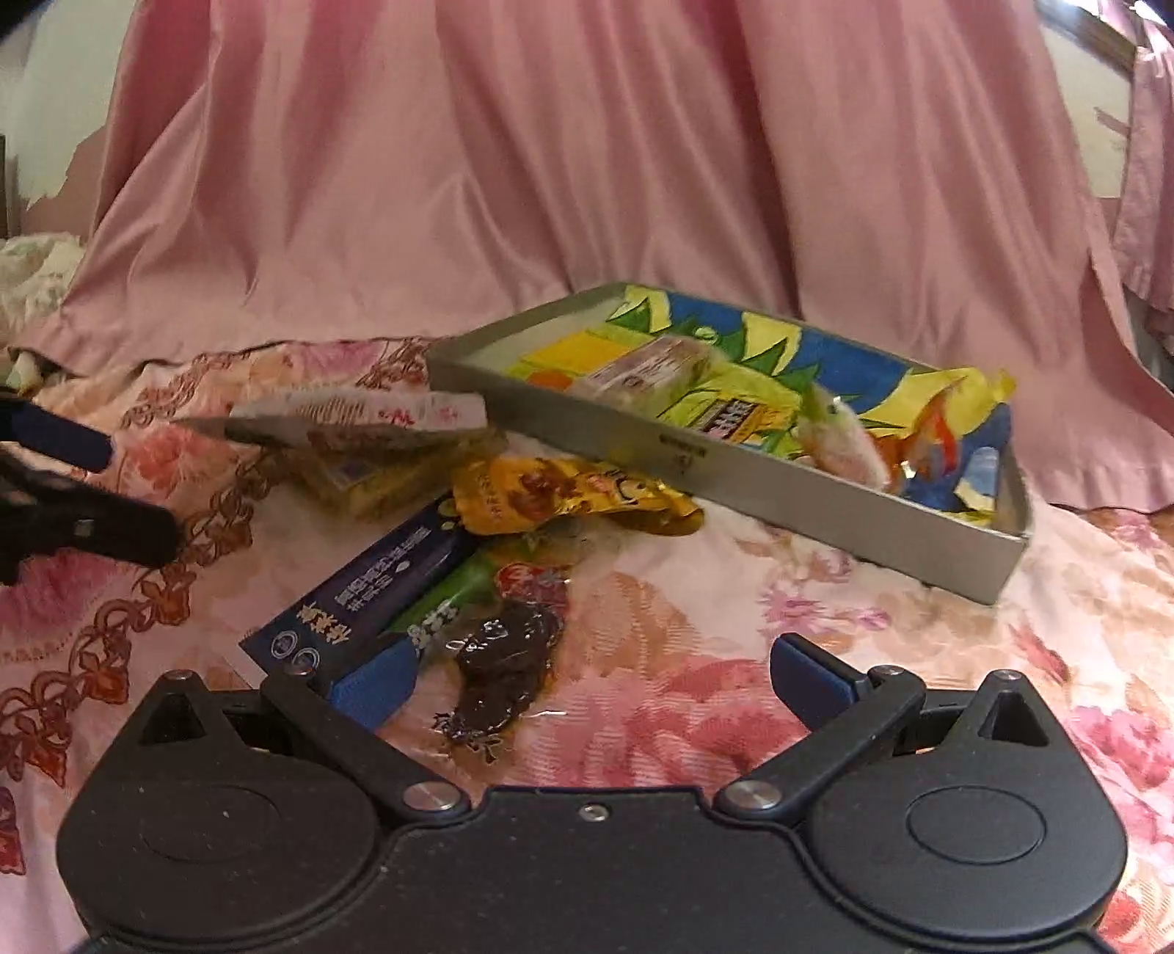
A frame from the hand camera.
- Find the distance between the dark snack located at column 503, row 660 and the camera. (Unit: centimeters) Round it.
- 16 centimeters.
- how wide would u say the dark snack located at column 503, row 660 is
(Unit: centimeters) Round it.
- 3 centimeters.
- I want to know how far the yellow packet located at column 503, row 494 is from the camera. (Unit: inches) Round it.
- 9 inches.
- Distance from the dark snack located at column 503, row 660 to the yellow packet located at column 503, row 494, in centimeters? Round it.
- 9 centimeters.
